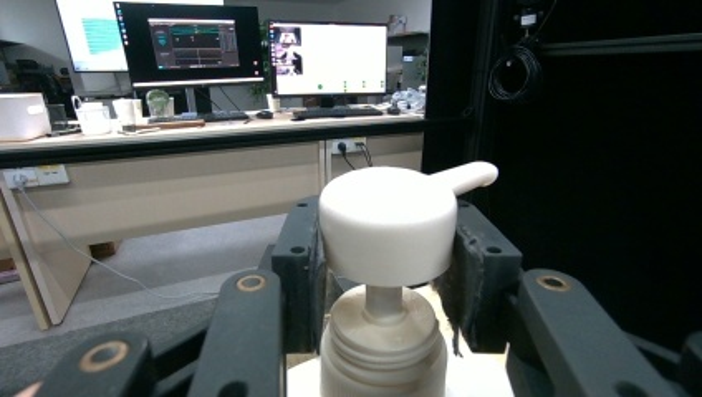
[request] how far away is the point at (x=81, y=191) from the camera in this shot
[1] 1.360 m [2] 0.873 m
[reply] [1]
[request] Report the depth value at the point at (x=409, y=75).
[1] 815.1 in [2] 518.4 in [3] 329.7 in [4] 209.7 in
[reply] [4]
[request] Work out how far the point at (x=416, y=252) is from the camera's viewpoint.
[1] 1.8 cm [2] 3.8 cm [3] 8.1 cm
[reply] [3]
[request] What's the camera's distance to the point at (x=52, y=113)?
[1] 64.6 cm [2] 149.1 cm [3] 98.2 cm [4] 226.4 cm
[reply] [2]
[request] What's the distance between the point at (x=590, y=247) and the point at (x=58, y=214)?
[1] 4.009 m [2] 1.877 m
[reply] [2]
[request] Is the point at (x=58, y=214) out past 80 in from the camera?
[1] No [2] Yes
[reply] [1]
